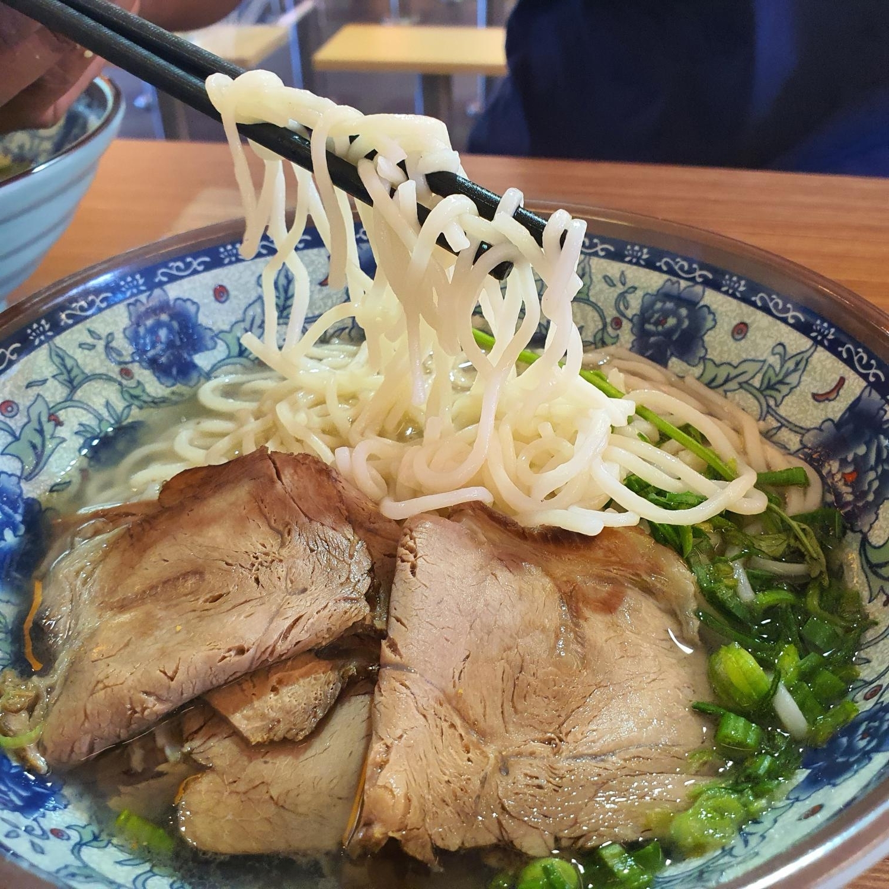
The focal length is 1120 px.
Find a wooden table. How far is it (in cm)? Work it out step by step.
Pixel: (417, 56)
Opposite edges: (317, 51), (504, 61)
Span in the image = sqrt((504 - 317)^2 + (61 - 51)^2) = 187 px
Real span ≈ 50.0 cm
Depth = focal length * real span / span in the image = 1120 * 50.0 / 187 = 299.5 cm
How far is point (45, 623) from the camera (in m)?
1.072
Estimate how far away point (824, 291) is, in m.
1.175
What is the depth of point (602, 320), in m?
1.369
